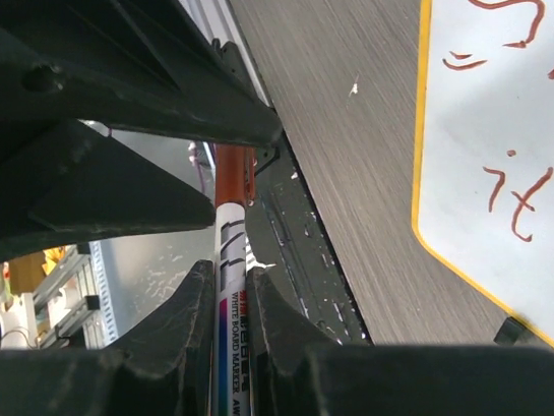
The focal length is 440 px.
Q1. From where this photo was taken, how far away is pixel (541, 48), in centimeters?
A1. 20.4cm

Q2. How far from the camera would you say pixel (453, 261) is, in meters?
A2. 0.372m

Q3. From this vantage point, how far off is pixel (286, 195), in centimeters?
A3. 53.4cm

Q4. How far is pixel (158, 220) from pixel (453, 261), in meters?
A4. 0.279m

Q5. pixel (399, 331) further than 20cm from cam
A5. yes

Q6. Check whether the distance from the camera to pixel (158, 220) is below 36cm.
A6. yes

